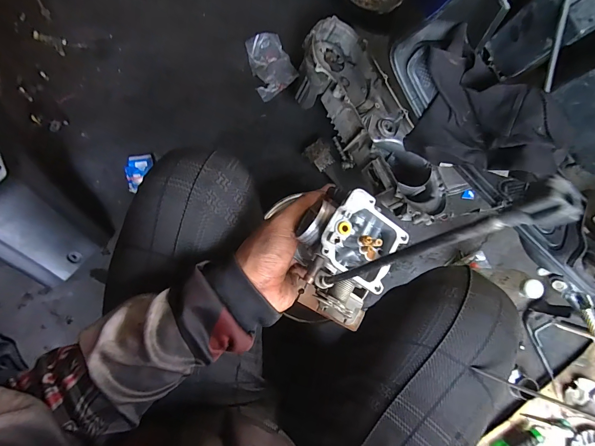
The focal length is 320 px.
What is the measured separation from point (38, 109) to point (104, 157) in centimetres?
17.7

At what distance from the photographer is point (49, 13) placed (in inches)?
29.38

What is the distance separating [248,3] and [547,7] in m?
0.656

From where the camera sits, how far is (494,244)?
0.766 m

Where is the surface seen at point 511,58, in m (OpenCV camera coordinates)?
(0.310, -0.238, 0.470)

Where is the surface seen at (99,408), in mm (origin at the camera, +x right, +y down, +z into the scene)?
(-176, 165, 289)

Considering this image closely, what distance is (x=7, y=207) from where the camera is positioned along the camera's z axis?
21.93 inches

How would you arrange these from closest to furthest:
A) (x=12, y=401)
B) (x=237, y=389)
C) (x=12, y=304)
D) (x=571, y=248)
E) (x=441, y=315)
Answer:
(x=12, y=401) → (x=441, y=315) → (x=237, y=389) → (x=571, y=248) → (x=12, y=304)

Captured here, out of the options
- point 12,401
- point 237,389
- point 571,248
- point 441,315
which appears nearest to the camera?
point 12,401

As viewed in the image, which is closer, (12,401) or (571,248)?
(12,401)

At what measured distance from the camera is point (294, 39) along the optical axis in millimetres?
778

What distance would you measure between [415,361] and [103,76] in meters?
0.822

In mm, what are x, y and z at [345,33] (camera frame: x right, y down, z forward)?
(110, -437, 748)

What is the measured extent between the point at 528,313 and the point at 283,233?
2.402ft

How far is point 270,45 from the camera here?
76.1 cm

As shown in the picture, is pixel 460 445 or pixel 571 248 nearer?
pixel 460 445

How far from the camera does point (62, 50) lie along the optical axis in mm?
740

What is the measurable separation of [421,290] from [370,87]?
0.557 meters

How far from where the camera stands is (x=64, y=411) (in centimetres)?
27.8

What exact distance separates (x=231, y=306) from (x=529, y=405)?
763 mm

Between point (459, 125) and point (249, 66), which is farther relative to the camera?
point (249, 66)

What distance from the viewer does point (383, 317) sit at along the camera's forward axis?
1.260 feet

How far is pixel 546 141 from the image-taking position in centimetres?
42.6
